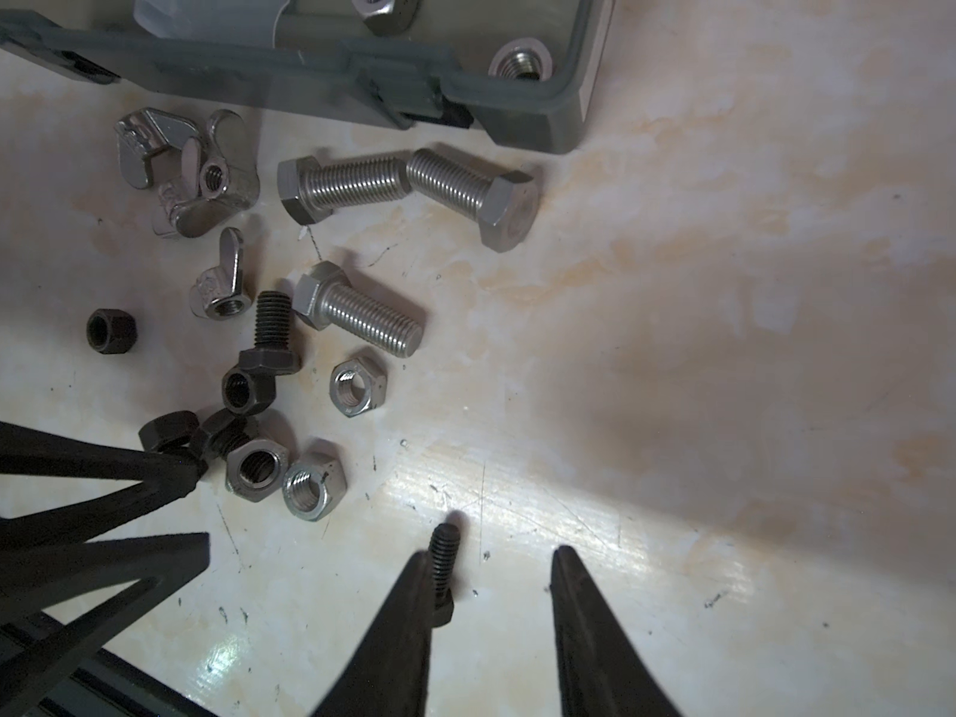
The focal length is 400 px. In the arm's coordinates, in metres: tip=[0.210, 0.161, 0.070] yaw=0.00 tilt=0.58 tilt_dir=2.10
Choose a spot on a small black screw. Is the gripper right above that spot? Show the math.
Small black screw: pixel (446, 569)
Spot straight below the gripper: (550, 494)
Error right in the image: about -0.039 m
Error up in the image: about -0.028 m
Image right, in the arm's axes = (cos(yaw), sin(yaw)) = (cos(0.00), sin(0.00)) = (1.000, 0.000)
Image up, in the arm's axes = (-sin(yaw), cos(yaw)) = (0.000, 1.000)
Move = error right * image right + error up * image up = -0.039 * (1.000, 0.000) + (-0.028) * (0.000, 1.000) = (-0.039, -0.028) m
Target = tip + move = (0.210, 0.161) + (-0.039, -0.028) = (0.171, 0.133) m
Distance to move = sqrt((-0.039)^2 + (-0.028)^2) = 0.048 m
Lined up (within 0.02 m)? 0.048 >= 0.02, so no
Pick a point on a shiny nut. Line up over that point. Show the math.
Shiny nut: pixel (520, 61)
Spot straight below the gripper: (550, 494)
Error right in the image: about -0.007 m
Error up in the image: about 0.149 m
Image right, in the arm's axes = (cos(yaw), sin(yaw)) = (cos(0.00), sin(0.00)) = (1.000, 0.000)
Image up, in the arm's axes = (-sin(yaw), cos(yaw)) = (0.000, 1.000)
Move = error right * image right + error up * image up = -0.007 * (1.000, 0.000) + 0.149 * (0.000, 1.000) = (-0.007, 0.149) m
Target = tip + move = (0.210, 0.161) + (-0.007, 0.149) = (0.203, 0.310) m
Distance to move = sqrt((-0.007)^2 + 0.149^2) = 0.149 m
Lined up before moving (within 0.02 m)? 0.149 >= 0.02, so no
